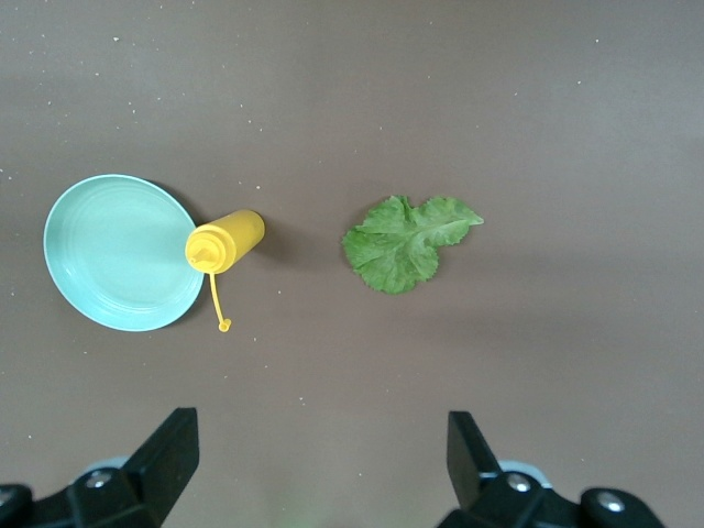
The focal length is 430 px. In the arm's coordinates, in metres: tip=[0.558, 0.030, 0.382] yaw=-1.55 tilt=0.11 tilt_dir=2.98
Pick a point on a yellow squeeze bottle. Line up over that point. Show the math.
Yellow squeeze bottle: at (223, 241)
Where the gripper would land: (349, 245)
Error right in the picture ~ -0.112 m
Error up in the picture ~ 0.030 m
Picture right, in the arm's axes = (cos(yaw), sin(yaw)) = (cos(-1.55), sin(-1.55)) = (0.021, -1.000)
Picture up, in the arm's axes = (-sin(yaw), cos(yaw)) = (1.000, 0.021)
Move = error right * picture right + error up * picture up = -0.112 * (0.021, -1.000) + 0.030 * (1.000, 0.021) = (0.028, 0.113) m
Goal = tip + move = (0.558, 0.030) + (0.028, 0.113) = (0.586, 0.143) m
Distance to move = sqrt(0.028**2 + 0.113**2) = 0.116 m
Lined up already (within 0.02 m)? 0.116 >= 0.02, so no
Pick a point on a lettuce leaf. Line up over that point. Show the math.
Lettuce leaf: at (389, 250)
Where the gripper would land: (349, 245)
Error right in the picture ~ 0.050 m
Error up in the picture ~ -0.006 m
Picture right, in the arm's axes = (cos(yaw), sin(yaw)) = (cos(-1.55), sin(-1.55)) = (0.021, -1.000)
Picture up, in the arm's axes = (-sin(yaw), cos(yaw)) = (1.000, 0.021)
Move = error right * picture right + error up * picture up = 0.050 * (0.021, -1.000) + (-0.006) * (1.000, 0.021) = (-0.005, -0.050) m
Goal = tip + move = (0.558, 0.030) + (-0.005, -0.050) = (0.553, -0.020) m
Distance to move = sqrt((-0.005)**2 + (-0.050)**2) = 0.050 m
Lined up already (within 0.02 m)? 0.050 >= 0.02, so no
